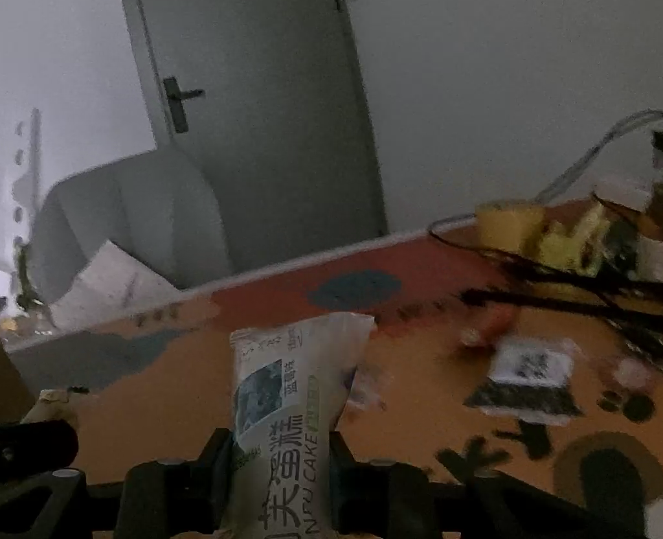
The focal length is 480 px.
1. How far from the camera would you say pixel (274,444) is (m)? Round it. Just the number.
0.12
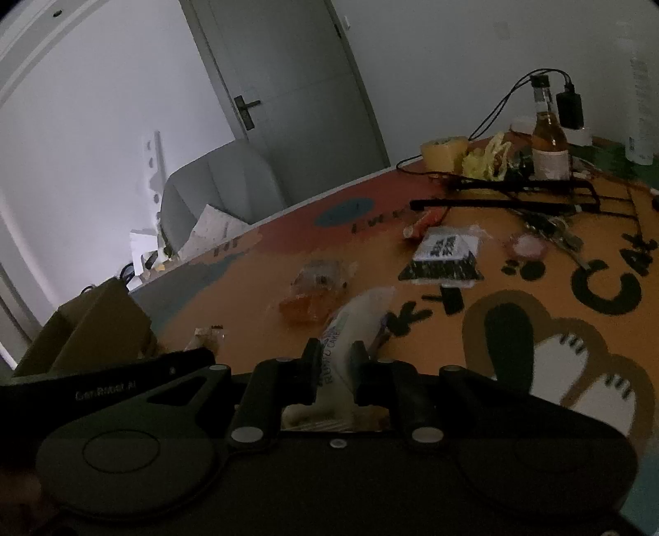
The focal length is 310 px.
2. How far from the camera would you say pixel (125,82) is (m)? Round it. Just the number.
1.32
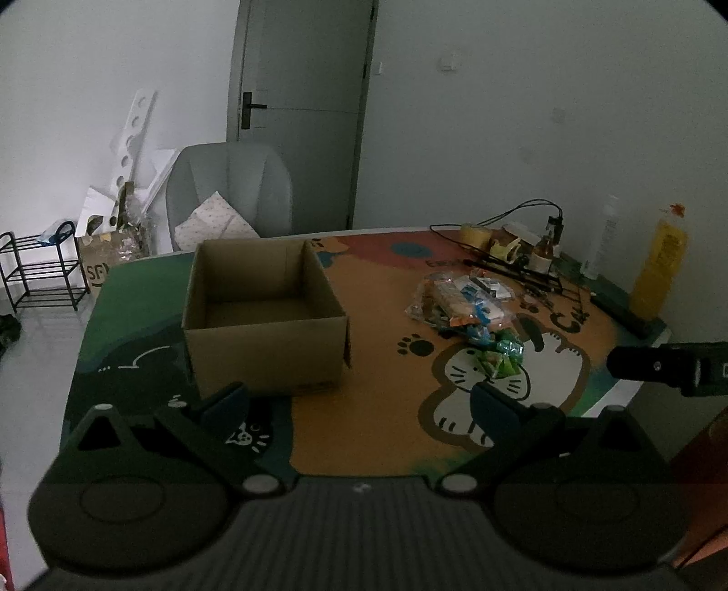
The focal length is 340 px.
3. How far from the camera would you say pixel (528,436) is (m)? Round it. Just the number.
0.08
